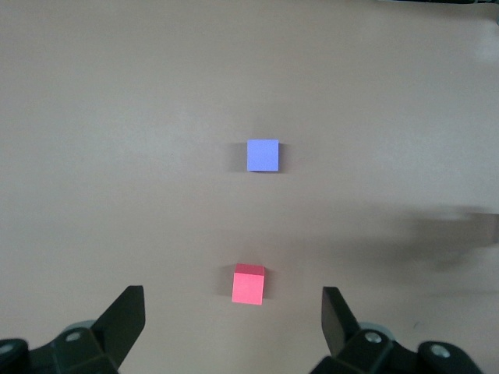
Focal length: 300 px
Quick one: in the hand's frame, is the purple-blue cube up or down from the tool line, and how far, in centimetres? Round it. Positive means down. -> -10
Along the approach direction, how far is the purple-blue cube past the fingertips, in centimetres? Round it. -> 43
left or right for the purple-blue cube -> right
